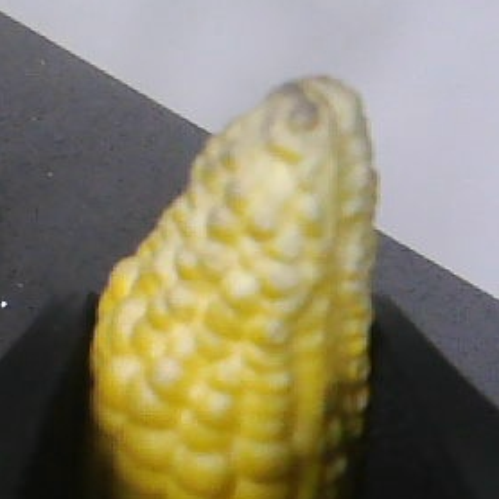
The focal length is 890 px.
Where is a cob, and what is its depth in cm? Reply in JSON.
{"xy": [232, 343], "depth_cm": 9.3}
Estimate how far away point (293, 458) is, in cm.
9.4
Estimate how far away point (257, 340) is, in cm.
9.3
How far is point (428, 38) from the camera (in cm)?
69.5
